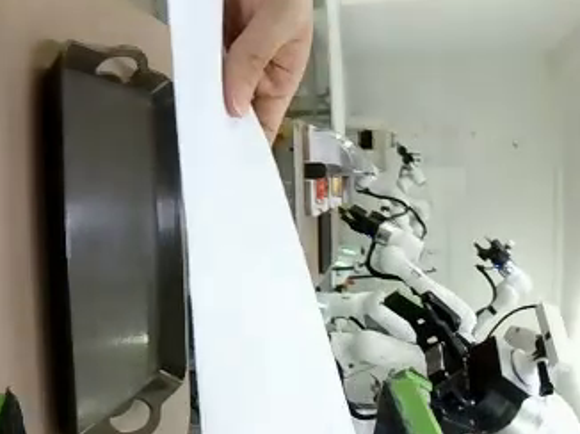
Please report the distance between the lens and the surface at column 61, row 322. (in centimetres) 53.7 centimetres
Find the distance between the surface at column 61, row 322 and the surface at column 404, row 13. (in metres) 4.801 metres
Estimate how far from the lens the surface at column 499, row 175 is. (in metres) 5.399 metres
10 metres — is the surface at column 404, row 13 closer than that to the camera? yep
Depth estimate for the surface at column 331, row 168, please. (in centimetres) 244.1 centimetres
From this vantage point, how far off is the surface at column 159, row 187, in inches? 30.9 inches
